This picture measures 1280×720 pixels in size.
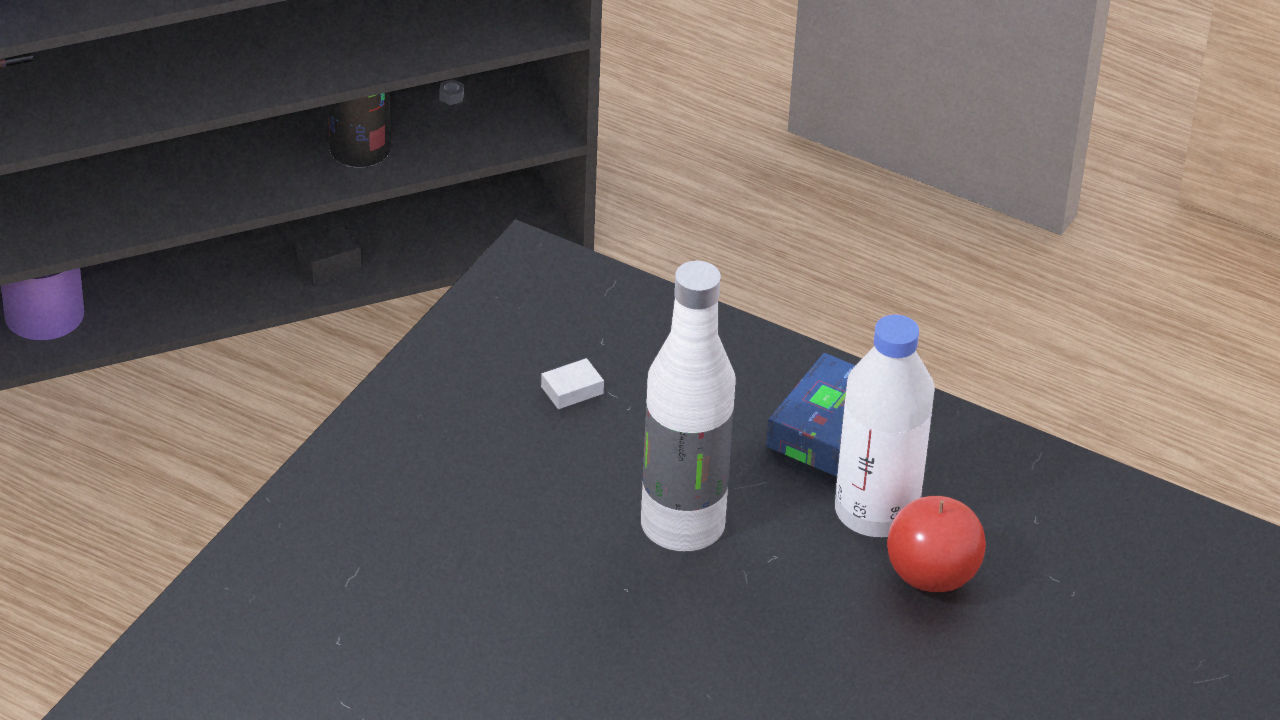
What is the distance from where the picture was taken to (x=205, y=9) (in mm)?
3514

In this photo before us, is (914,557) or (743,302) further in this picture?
(743,302)

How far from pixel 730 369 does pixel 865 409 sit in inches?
3.92

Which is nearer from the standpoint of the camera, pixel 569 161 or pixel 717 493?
pixel 717 493

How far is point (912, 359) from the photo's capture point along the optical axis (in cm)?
239.9

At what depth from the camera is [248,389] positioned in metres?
3.756

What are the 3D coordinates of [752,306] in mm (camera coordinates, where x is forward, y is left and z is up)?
(3882, -124, 59)

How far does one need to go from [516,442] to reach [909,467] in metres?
0.294

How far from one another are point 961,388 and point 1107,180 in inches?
16.10

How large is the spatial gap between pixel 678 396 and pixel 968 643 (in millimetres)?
265

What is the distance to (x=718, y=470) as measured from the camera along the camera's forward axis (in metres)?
2.426

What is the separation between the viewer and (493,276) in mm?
2675

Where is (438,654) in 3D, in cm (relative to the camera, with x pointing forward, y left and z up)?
(238.7, 13.7, -20.0)

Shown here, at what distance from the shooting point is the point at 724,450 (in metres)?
2.418

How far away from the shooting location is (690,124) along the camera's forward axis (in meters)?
4.115

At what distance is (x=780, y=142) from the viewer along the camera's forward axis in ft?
13.440

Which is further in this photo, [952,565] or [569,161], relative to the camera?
[569,161]
